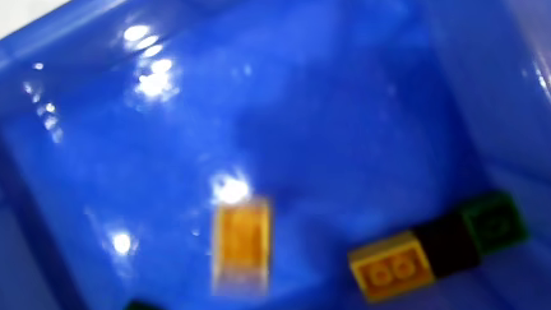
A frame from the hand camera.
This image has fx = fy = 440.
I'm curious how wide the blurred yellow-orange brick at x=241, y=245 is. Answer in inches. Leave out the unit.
1
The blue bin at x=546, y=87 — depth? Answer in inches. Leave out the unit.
4
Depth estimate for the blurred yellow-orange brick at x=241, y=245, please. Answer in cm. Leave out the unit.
20
